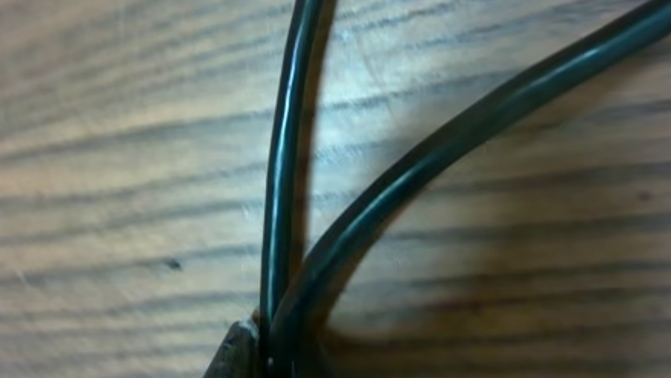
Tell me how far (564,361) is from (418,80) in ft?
0.19

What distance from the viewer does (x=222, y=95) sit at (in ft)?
0.33

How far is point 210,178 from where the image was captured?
0.10m

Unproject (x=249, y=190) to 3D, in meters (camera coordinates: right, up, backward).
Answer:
(-0.018, 0.000, -0.100)

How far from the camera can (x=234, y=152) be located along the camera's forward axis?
0.10 meters

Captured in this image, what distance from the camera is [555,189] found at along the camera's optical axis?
91 mm

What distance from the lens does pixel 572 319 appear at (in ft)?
0.30

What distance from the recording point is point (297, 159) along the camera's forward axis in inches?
3.86

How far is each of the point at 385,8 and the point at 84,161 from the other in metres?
0.07

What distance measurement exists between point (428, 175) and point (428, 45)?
0.02 meters

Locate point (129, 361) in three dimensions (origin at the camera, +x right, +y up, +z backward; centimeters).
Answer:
(-4.6, -3.8, -10.7)

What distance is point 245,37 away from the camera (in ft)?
0.32

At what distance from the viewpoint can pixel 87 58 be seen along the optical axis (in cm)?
10.4

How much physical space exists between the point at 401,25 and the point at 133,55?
5.6cm

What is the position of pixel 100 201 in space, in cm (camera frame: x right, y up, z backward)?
(-5.2, -0.3, -10.5)

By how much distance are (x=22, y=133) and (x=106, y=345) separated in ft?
0.17

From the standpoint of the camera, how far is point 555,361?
93mm
